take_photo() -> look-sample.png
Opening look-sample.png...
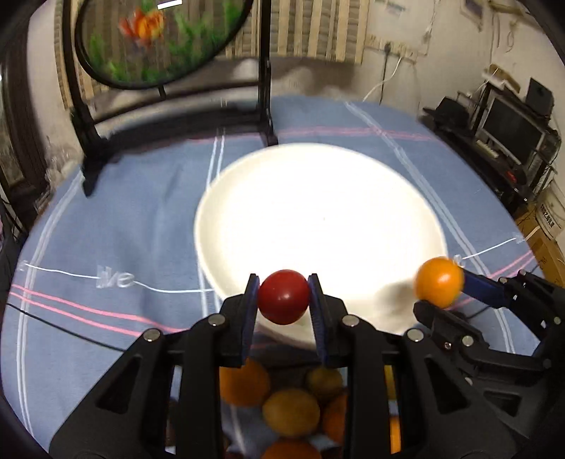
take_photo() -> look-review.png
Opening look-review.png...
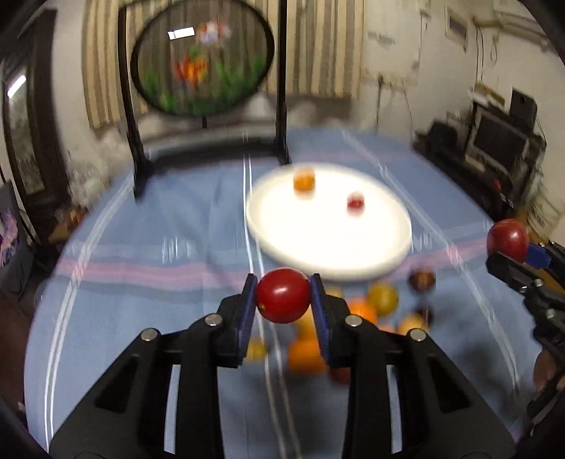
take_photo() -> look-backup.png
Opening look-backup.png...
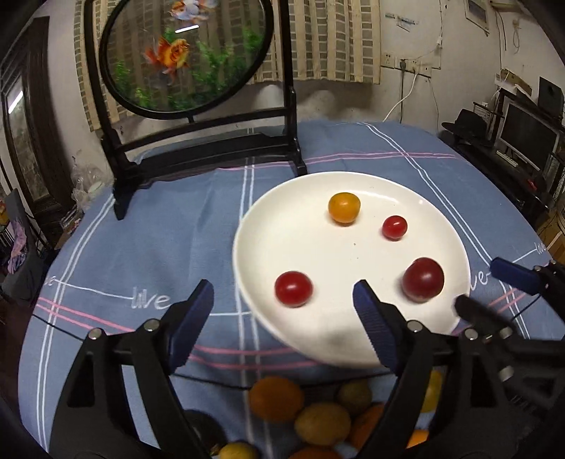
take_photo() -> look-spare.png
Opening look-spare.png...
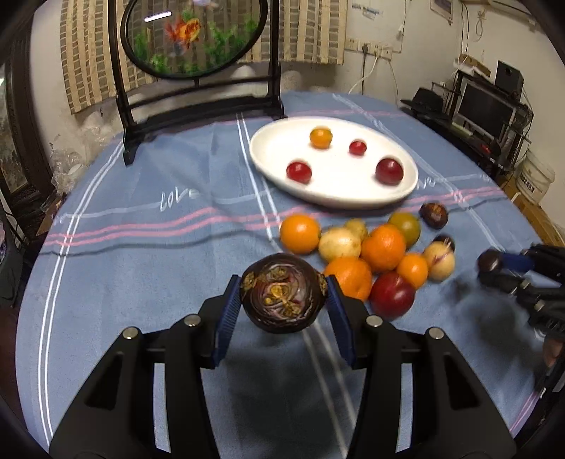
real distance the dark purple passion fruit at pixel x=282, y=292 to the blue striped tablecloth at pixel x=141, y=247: 18.7 centimeters.
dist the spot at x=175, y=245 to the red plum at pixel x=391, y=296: 20.9 centimeters.
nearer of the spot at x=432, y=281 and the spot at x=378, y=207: The spot at x=432, y=281.
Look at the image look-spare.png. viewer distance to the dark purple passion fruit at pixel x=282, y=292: 10.3 centimeters.
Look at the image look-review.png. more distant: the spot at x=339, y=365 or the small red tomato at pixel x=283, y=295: The small red tomato at pixel x=283, y=295.
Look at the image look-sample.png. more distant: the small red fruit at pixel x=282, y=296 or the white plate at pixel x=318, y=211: The white plate.
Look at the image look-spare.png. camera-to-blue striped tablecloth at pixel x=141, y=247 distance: 20.3 centimeters.
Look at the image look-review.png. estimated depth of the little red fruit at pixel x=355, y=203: 33.9 centimeters.
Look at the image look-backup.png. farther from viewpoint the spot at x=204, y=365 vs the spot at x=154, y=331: The spot at x=204, y=365.
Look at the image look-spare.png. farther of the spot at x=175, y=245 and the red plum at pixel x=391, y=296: The spot at x=175, y=245.
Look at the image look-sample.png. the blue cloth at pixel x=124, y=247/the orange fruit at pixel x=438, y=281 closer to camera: The orange fruit.
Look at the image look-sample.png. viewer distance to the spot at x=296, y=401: 10.0 centimeters.
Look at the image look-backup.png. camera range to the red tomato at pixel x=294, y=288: 16.9 centimeters.
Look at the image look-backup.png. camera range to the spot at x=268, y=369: 14.7 centimeters.
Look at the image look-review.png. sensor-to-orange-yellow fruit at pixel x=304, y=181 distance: 37.9 centimeters.
